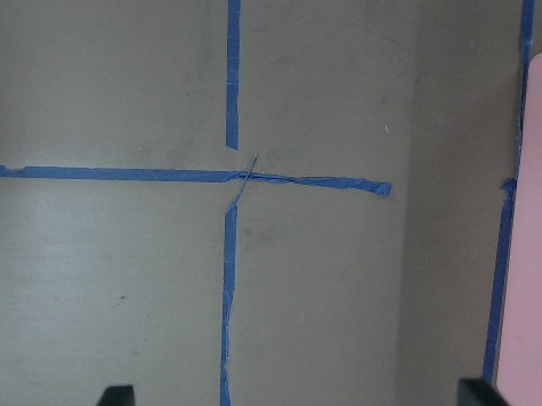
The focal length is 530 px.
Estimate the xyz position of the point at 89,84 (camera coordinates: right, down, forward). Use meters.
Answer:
(-0.146, -0.095, 0.423)

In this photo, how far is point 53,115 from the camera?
42.6 centimetres

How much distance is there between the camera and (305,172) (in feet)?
1.455

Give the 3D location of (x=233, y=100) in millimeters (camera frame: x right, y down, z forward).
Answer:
(-31, -83, 430)

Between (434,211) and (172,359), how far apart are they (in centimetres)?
26.2

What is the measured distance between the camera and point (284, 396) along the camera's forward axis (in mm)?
478

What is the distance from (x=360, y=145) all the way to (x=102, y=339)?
280 mm

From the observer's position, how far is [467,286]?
0.467 m

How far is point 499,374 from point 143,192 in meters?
0.349

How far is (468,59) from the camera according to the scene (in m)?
0.433

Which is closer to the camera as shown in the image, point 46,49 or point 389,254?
point 46,49

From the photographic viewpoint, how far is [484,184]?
0.452 m

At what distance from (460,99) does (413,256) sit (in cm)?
13.6

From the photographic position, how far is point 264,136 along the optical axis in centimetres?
43.7

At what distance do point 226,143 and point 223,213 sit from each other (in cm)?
6.0

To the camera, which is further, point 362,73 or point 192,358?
point 192,358

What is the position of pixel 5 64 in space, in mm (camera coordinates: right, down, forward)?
(-213, -111, 417)

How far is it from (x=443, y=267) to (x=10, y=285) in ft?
1.228

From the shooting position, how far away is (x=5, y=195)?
43.6 centimetres

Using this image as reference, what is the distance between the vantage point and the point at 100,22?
0.415 metres
